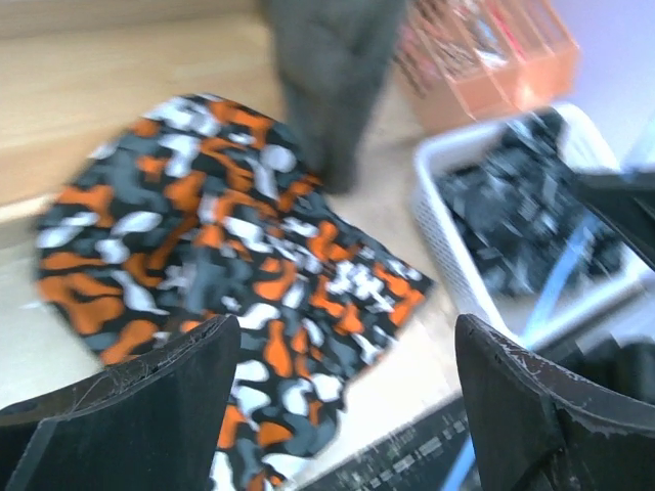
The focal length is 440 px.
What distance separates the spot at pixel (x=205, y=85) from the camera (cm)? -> 55.9
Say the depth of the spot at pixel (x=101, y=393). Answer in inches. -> 3.3
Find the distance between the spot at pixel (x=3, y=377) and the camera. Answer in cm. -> 40.6
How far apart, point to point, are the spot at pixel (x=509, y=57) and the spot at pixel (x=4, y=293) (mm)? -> 711
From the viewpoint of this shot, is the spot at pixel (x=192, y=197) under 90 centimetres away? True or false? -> True.
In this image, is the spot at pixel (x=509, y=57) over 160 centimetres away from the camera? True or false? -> False.
